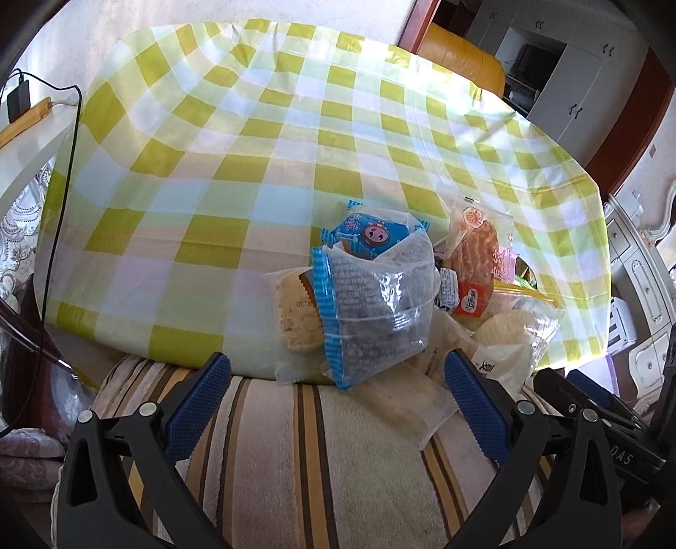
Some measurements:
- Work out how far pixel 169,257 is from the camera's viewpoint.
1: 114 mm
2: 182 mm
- 2: 182 mm
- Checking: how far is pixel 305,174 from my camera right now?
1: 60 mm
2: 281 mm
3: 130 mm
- 2: 281 mm
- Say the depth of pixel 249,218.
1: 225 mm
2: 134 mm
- 1: 225 mm
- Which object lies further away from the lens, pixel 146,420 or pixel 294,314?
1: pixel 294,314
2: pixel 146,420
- 1: pixel 294,314
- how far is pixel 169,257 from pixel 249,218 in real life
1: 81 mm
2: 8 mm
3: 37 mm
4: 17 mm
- 1: 81 mm
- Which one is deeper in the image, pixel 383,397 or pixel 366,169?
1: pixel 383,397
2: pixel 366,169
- 2: pixel 366,169
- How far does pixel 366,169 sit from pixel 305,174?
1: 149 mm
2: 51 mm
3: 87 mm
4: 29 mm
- 3: 87 mm
